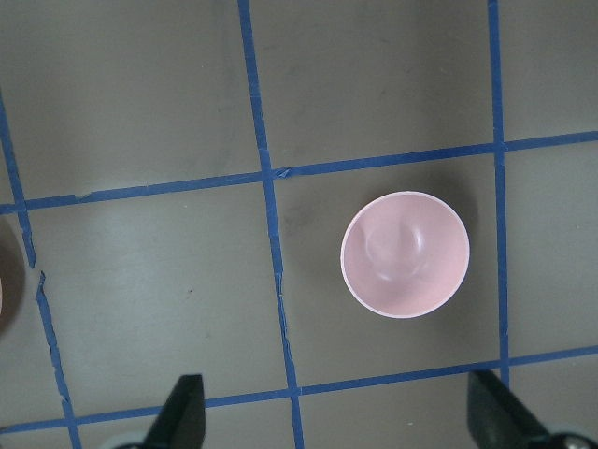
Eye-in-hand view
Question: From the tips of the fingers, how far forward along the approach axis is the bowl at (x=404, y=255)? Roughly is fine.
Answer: The bowl at (x=404, y=255): 291 mm.

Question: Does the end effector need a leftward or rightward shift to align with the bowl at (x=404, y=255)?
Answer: That's right.

